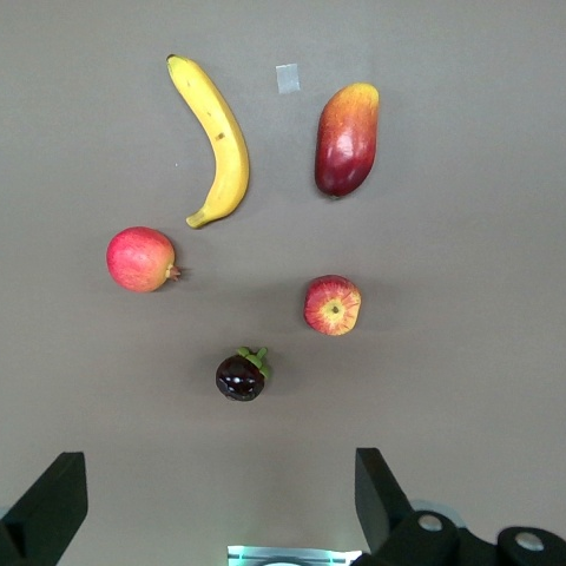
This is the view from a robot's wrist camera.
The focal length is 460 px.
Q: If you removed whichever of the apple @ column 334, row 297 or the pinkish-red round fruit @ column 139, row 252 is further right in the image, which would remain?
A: the pinkish-red round fruit
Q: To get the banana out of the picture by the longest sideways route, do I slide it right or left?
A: right
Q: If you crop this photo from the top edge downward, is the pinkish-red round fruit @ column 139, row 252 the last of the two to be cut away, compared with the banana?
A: yes
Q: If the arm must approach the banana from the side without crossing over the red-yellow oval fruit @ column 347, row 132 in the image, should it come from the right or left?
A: left
